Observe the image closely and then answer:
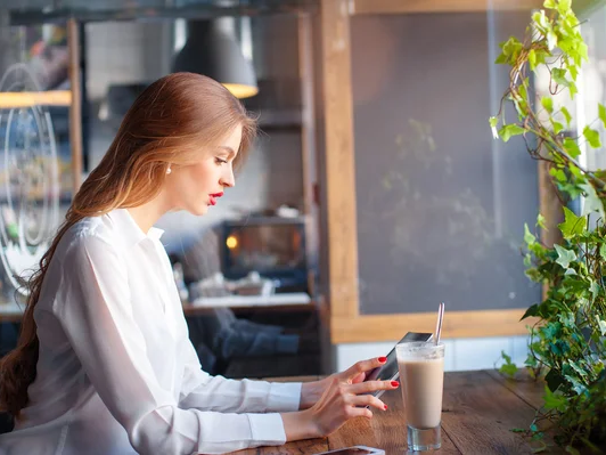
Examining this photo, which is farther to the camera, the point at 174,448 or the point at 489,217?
the point at 489,217

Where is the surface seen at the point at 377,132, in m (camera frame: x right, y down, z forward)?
(0.30, -0.38, 3.20)

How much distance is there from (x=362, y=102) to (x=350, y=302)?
808 mm

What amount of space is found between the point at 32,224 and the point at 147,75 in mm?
2316

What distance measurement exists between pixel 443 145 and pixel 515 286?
2.10 ft

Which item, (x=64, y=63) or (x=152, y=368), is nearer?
(x=152, y=368)

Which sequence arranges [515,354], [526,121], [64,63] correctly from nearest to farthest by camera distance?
1. [526,121]
2. [515,354]
3. [64,63]

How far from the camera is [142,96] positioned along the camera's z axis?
1770 millimetres

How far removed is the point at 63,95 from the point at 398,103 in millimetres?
1758

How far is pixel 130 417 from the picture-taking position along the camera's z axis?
1.43 metres

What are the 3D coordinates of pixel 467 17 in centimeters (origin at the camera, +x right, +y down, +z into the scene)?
(66, -84, 318)

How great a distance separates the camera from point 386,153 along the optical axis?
3205 millimetres

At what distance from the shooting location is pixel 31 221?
11.7 ft

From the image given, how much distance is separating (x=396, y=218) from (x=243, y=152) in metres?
1.20

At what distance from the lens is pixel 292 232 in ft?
18.9

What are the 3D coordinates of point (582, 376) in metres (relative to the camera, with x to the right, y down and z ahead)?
(0.52, 0.28, 1.49)

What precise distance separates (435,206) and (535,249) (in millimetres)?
1212

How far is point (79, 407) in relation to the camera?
5.24ft

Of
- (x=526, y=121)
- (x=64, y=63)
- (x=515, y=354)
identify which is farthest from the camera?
(x=64, y=63)

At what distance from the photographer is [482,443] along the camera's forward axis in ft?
4.68

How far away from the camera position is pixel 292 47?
482cm

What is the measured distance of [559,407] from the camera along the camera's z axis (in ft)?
4.42

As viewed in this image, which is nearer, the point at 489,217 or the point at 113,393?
the point at 113,393
